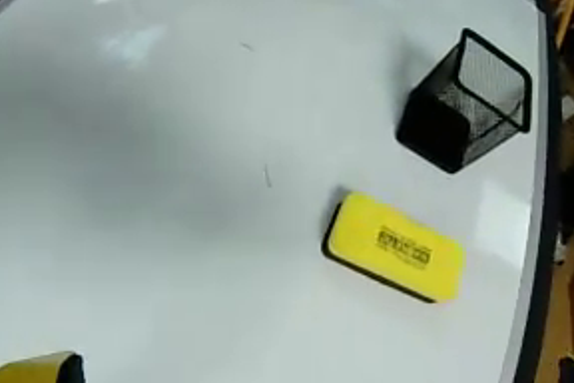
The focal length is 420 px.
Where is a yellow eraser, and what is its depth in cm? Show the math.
Position in the image: (375, 240)
Endpoints: (382, 282), (411, 220)
Size in the image = √((411 - 382)² + (282 - 220)²) = 68 px
Physical size ≈ 5.1 cm
Distance = focal length · physical size / size in the image = 420 · 5.1 / 68 = 31.5 cm
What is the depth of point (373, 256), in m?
0.296
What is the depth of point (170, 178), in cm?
29.2
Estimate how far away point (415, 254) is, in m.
0.306
